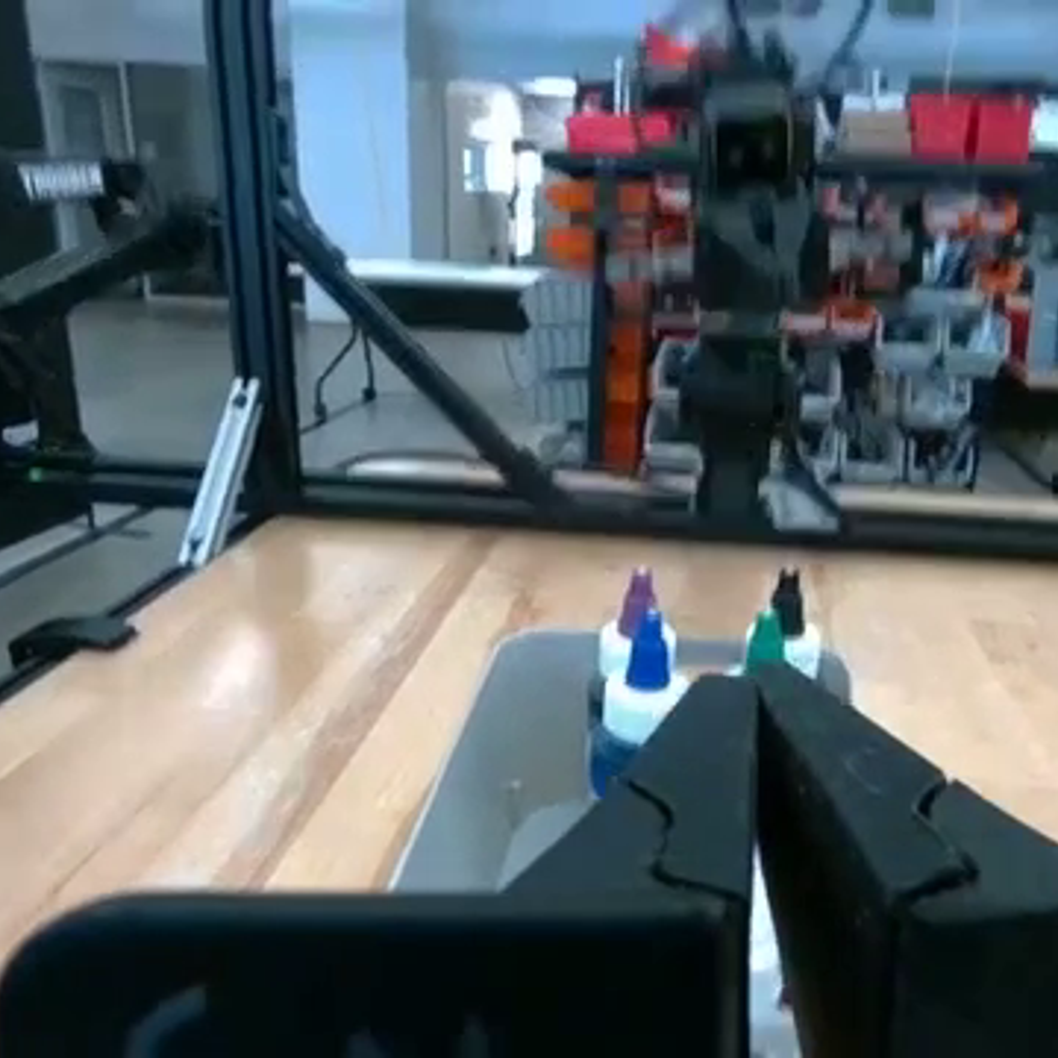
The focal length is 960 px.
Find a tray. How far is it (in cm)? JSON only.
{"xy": [512, 797], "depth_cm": 38.3}
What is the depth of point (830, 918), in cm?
7.4
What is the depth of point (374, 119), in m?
4.428
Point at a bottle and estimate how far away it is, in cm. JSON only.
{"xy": [648, 689], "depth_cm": 32.0}
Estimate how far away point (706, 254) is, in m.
0.513
